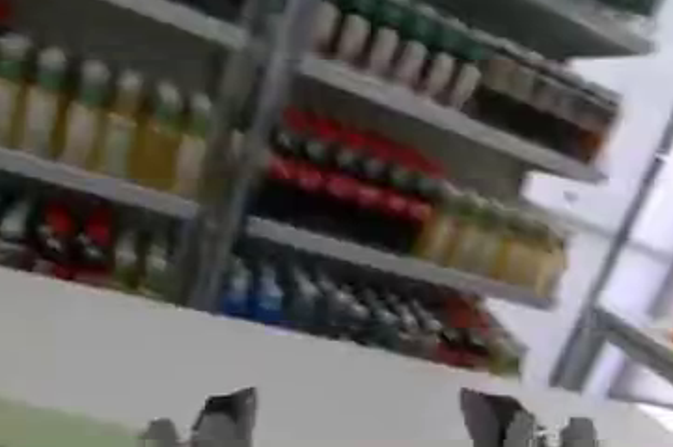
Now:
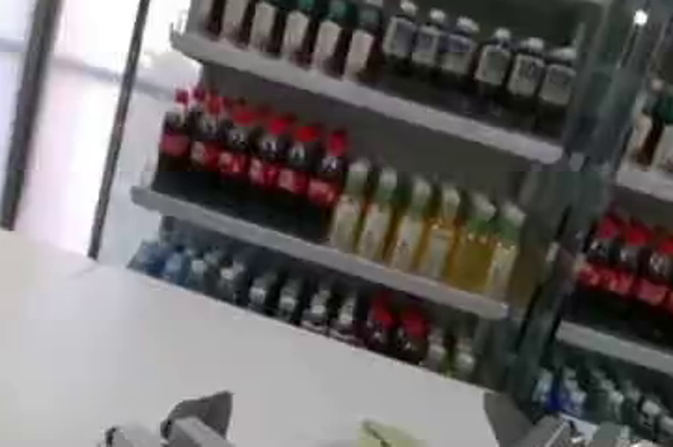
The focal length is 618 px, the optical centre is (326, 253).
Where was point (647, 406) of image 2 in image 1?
[339, 296]
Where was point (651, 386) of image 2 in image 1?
[345, 278]
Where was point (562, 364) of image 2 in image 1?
[262, 263]
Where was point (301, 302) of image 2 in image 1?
out of view
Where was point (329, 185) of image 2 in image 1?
out of view
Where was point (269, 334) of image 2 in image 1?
out of view
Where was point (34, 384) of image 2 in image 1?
out of view
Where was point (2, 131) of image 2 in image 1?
out of view
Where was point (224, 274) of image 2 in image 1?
out of view
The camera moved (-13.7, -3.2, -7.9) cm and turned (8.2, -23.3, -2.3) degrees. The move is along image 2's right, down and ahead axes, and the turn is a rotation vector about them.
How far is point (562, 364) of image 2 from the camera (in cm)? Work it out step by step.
In image 1: (262, 263)
Lens distortion: small
Without the rotation = (262, 263) rotated by (-8.2, 23.3, 2.3) degrees = (518, 358)
Shift in x = 518 − 562 = -44 px
Pixels from centre = 518 − 326 = 192 px
Depth = (focal length × move right − pixels from centre × move ahead) / shift = (618 × (-13.7) − 192 × (-7.9)) / (-44) = (-8466.6 − (-1516.8)) / (-44) = -6949.8 / (-44) = 158.0 cm
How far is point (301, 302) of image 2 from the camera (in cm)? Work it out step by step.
In image 1: out of view, so can't triangulate
Depth ≈ 151.6 cm
